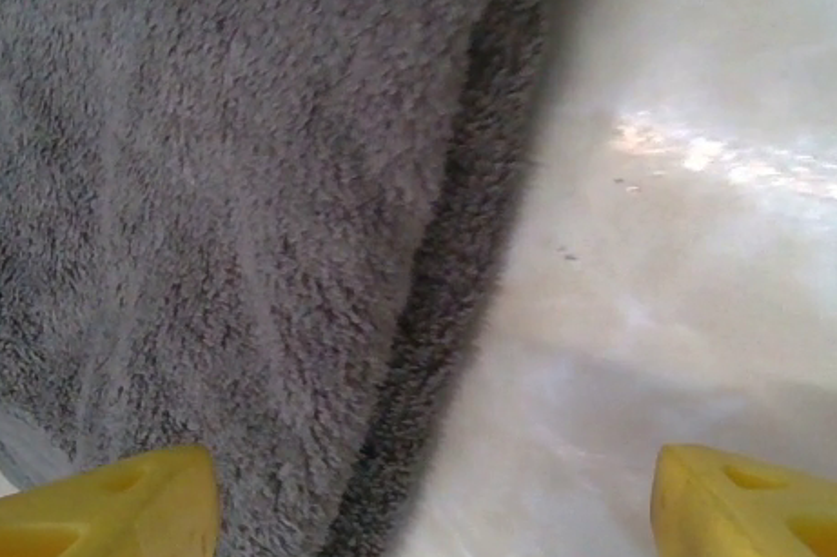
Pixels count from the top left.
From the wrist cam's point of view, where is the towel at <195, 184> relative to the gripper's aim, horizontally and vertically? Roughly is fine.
left: 5 cm / up: 1 cm
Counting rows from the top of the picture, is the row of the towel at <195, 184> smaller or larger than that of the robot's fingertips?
smaller
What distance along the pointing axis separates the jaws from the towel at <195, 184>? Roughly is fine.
7 cm
